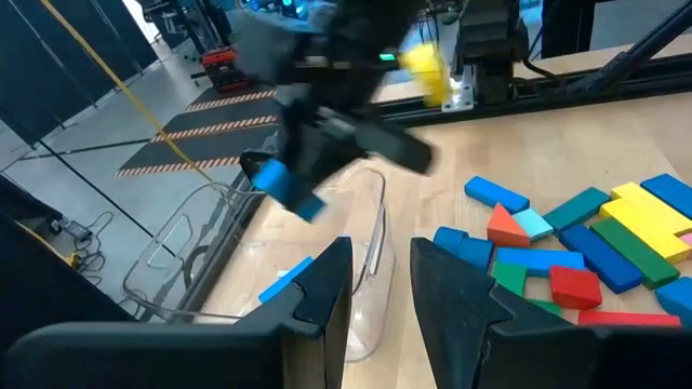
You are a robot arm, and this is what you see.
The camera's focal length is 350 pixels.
Copying the photo's arrangement of the long green block @ column 660, row 271 and the short blue block @ column 536, row 259 onto a shelf, which side would the long green block @ column 660, row 271 occupy, right or left? Right.
If this photo were flipped left-to-right, on which side would the long green block @ column 660, row 271 appear, left or right? Left.
If the yellow block @ column 660, row 239 tows the short blue block @ column 536, row 259 behind it, which way is the pair heading in the image, left or right? Right.
